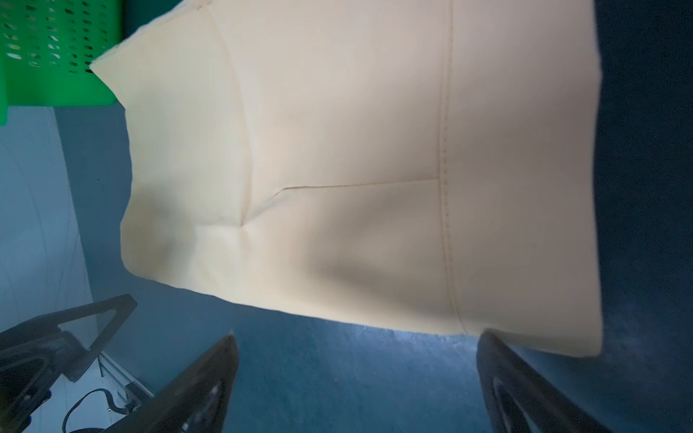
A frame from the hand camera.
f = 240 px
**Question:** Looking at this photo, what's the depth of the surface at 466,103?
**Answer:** 9.4 centimeters.

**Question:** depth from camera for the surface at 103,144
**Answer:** 36.9 centimeters.

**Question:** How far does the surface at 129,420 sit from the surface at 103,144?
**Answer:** 47.2 centimeters.

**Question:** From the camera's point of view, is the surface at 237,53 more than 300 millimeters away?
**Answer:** Nope.

